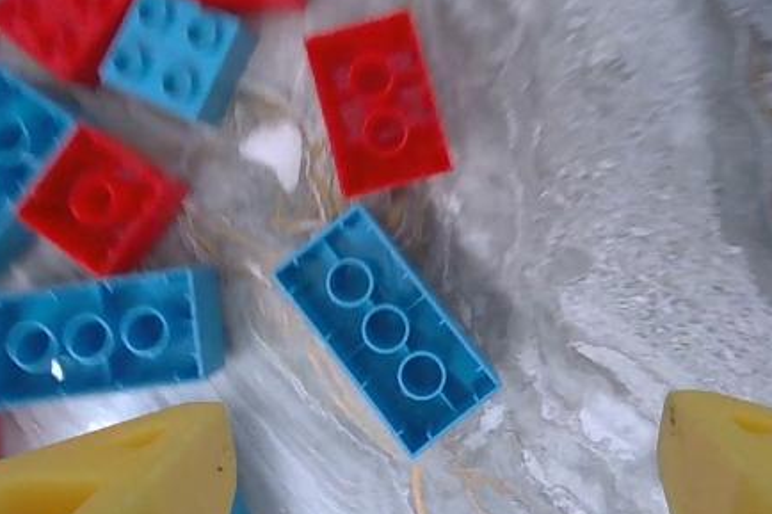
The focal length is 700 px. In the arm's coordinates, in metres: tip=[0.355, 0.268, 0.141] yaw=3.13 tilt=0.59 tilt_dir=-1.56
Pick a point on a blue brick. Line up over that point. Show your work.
Blue brick: at (386, 328)
Spot straight below the gripper: (451, 348)
Offset right in the picture ~ -0.018 m
Offset up in the picture ~ 0.006 m
Picture right, in the arm's axes = (cos(yaw), sin(yaw)) = (cos(3.13), sin(3.13)) = (-1.000, 0.012)
Picture up, in the arm's axes = (-sin(yaw), cos(yaw)) = (-0.012, -1.000)
Move = offset right * picture right + offset up * picture up = -0.018 * (-1.000, 0.012) + 0.006 * (-0.012, -1.000) = (0.018, -0.006) m
New position = tip + move = (0.355, 0.268) + (0.018, -0.006) = (0.373, 0.262) m
Length of the move = sqrt(0.018**2 + (-0.006)**2) = 0.019 m
Already lined up (within 0.02 m)? 0.019 < 0.02, so yes
